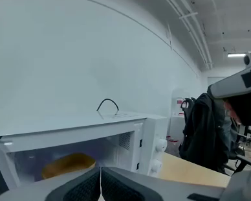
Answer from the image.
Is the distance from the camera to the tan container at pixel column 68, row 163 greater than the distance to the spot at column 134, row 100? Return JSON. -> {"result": false}
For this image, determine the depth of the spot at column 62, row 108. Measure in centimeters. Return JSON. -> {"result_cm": 57.1}
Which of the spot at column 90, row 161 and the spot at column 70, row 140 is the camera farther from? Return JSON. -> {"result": "spot at column 90, row 161"}
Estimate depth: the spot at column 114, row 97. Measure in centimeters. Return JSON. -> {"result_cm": 89.1}
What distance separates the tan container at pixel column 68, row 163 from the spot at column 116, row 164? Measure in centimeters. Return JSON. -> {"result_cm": 16.8}
